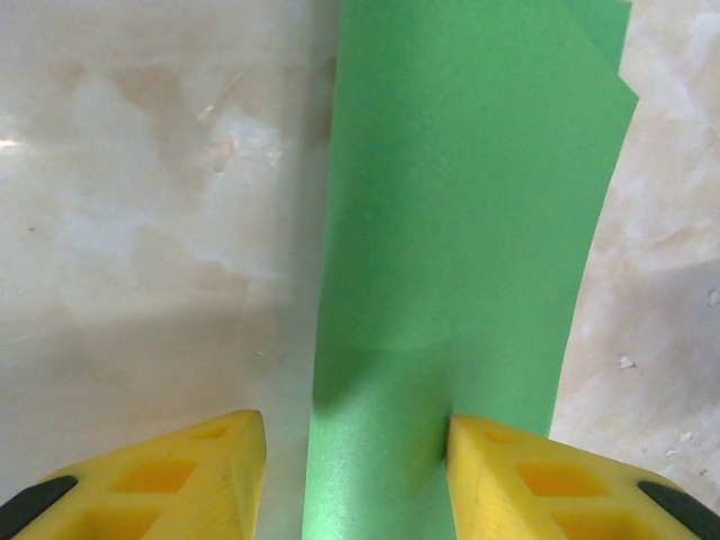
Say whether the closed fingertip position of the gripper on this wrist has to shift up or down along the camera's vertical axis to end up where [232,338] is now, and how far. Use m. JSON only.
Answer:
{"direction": "up", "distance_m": 0.021}

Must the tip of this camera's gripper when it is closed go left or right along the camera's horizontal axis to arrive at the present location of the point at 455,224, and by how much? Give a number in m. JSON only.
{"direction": "right", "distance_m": 0.019}

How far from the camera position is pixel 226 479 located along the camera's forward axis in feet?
0.228

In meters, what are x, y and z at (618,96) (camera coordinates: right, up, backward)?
(0.065, 0.043, -0.107)

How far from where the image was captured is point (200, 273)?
85 mm

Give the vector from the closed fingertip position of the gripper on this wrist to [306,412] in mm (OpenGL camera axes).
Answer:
(-12, 1, -12)

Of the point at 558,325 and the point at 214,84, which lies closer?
the point at 214,84

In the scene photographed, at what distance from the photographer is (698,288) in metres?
0.167

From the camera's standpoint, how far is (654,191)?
0.449ft

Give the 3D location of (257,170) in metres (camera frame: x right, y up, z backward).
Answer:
(-0.018, 0.019, -0.083)

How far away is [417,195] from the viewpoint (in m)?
0.080

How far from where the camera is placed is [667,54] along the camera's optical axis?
0.120 metres

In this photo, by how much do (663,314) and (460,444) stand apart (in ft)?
0.403

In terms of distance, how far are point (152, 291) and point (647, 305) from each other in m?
0.160

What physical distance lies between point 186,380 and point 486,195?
0.071 m

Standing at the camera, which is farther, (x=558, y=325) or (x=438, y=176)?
(x=558, y=325)

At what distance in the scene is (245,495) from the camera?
8.0 centimetres

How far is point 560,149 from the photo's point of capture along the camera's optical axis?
9.8 centimetres

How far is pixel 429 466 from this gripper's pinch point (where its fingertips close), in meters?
0.018

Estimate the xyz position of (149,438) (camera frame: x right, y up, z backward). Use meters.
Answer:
(-0.042, -0.034, -0.090)

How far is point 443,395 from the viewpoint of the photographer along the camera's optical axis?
9.4 centimetres

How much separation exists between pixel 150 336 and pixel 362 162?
52mm

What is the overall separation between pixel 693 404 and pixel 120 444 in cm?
22.8

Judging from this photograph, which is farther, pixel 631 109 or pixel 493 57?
pixel 631 109

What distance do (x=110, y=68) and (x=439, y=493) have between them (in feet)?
0.352
